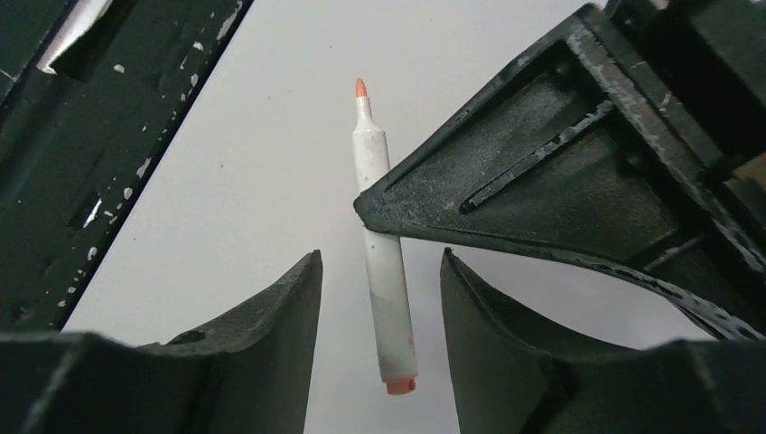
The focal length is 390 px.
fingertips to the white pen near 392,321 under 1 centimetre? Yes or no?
no
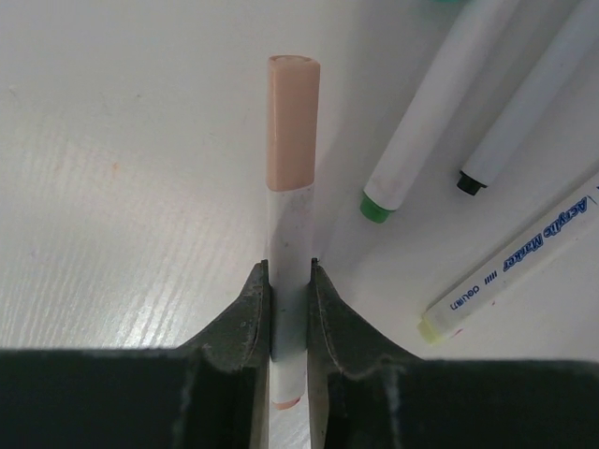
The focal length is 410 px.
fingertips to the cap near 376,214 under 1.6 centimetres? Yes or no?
no
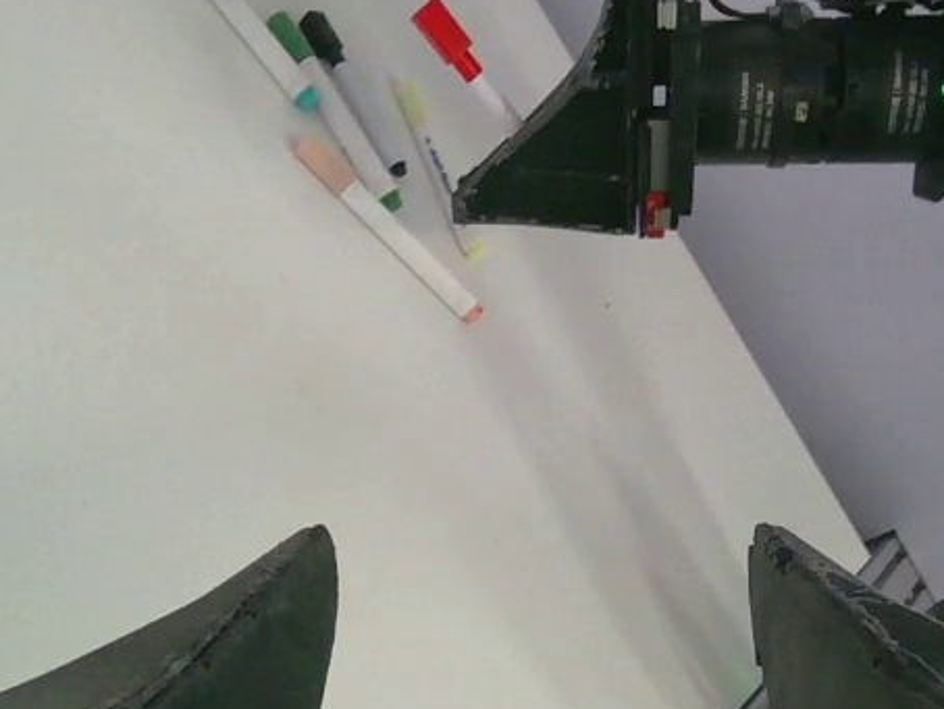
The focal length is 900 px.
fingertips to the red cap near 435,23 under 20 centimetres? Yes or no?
no
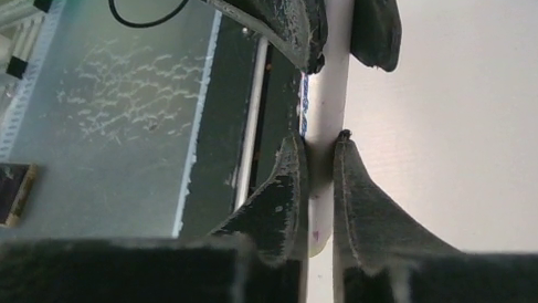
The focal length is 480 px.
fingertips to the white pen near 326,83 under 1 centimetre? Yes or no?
no
